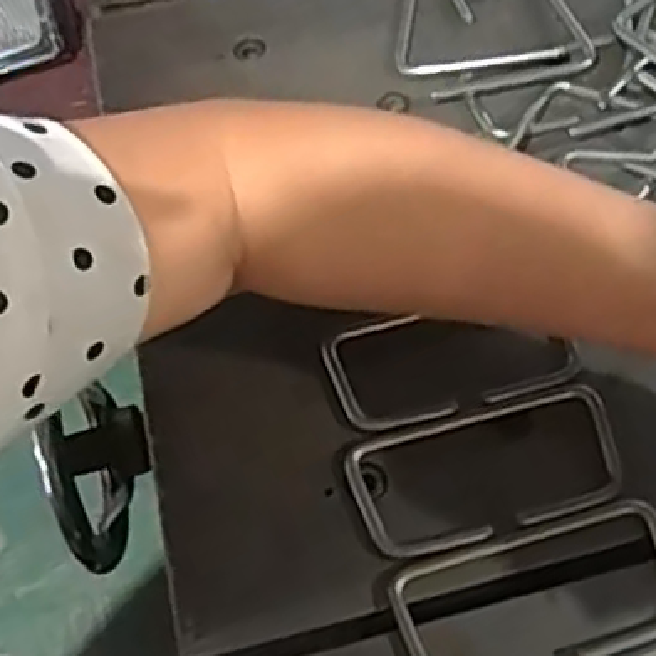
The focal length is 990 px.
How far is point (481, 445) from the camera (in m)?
0.39
